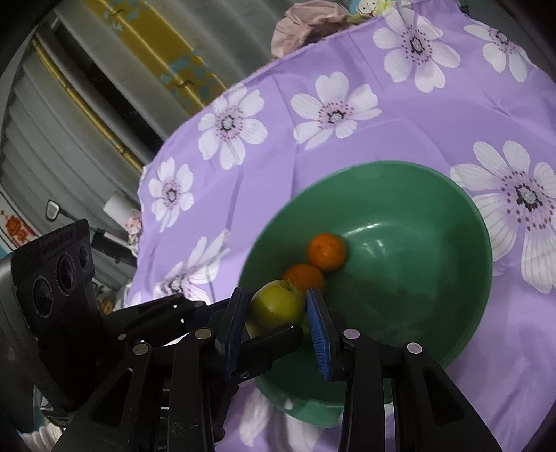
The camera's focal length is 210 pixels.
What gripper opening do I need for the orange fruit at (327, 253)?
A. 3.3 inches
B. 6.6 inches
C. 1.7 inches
C.
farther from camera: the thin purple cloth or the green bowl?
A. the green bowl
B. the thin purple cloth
B.
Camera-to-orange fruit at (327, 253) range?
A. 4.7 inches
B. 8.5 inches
B.
